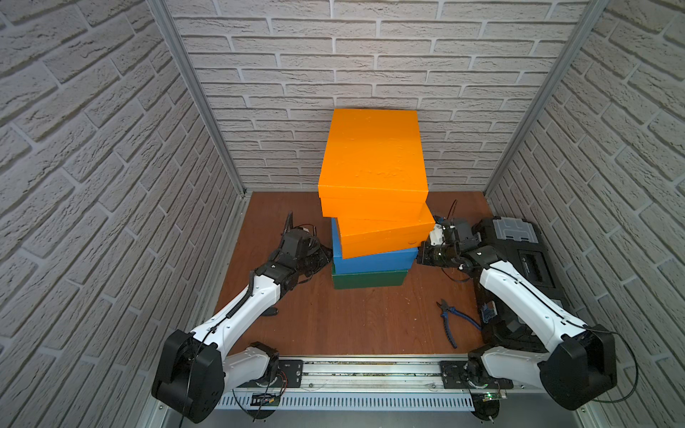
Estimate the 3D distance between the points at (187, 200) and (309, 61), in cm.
60.9
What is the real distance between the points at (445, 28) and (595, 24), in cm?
41.0
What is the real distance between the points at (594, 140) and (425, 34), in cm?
56.6
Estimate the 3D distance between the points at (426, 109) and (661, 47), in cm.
56.4
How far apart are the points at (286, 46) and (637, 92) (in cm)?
92.4
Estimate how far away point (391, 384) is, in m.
0.748
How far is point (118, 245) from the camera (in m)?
0.606
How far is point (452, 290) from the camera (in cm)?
93.0
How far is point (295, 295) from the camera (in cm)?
91.2
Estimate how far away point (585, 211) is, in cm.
74.3
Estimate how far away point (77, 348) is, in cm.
52.2
